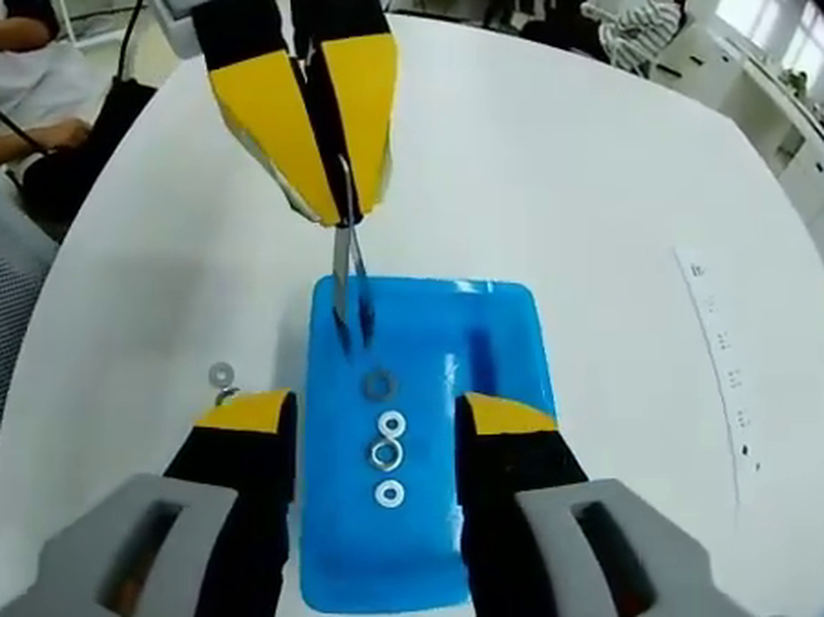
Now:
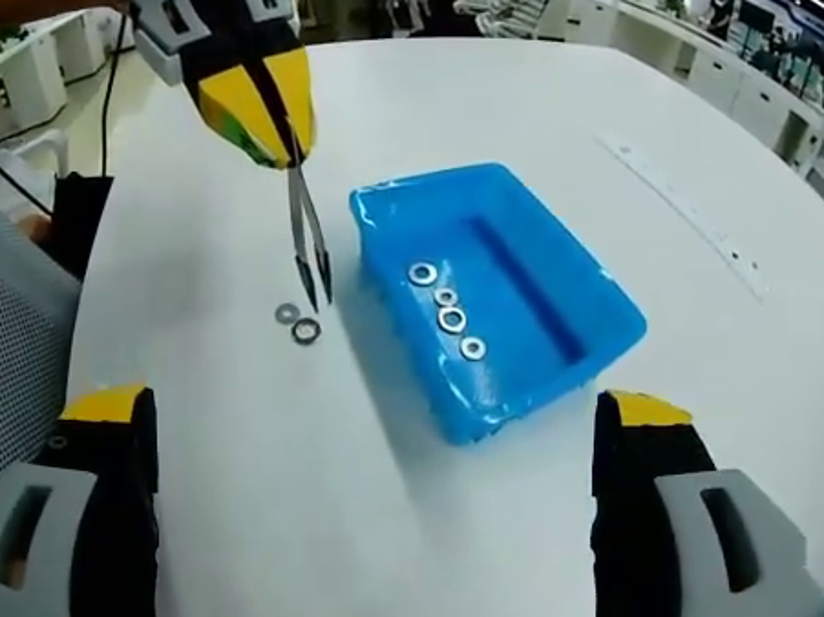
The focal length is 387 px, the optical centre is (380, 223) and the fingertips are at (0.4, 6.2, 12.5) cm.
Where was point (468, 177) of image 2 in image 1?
[480, 294]
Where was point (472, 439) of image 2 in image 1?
[323, 610]
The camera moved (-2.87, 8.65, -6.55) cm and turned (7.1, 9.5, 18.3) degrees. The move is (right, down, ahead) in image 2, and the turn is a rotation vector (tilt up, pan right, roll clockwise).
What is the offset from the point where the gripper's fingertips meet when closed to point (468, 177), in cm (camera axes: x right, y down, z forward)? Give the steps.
In image 1: (480, 294)
Lens distortion: small
Without the rotation = (480, 294) rotated by (-7.1, -9.5, -18.3) degrees = (441, 316)
Parallax in y = 316 - 177 = 139 px
Pixels from centre = 316 - 223 = 93 px
Depth = (focal length * move down - pixels from centre * move ahead) / parallax = (387 * 8.65 - 93 * (-6.55)) / 139 = (3347.55 - (-609.15)) / 139 = 3956.7 / 139 = 28.5 cm
Right of the camera: about 6.7 cm
Down from the camera: about -3.5 cm
From the fingertips = (right, down, depth) - fingertips = (6.7, -3.5, 28.5) - (0.4, 6.2, 12.5) = (6.3, -9.7, 16.0) cm
Between the fingers? no
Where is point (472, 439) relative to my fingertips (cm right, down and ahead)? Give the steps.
In image 1: (323, 610)
Lens distortion: too large to triangulate
Estimated depth: about 17.4 cm
Right of the camera: about 4.8 cm
Down from the camera: about 11.1 cm
From the fingertips = (right, down, depth) - fingertips = (4.8, 11.1, 17.4) - (0.4, 6.2, 12.5) = (4.4, 4.9, 4.9) cm
Between the fingers? no
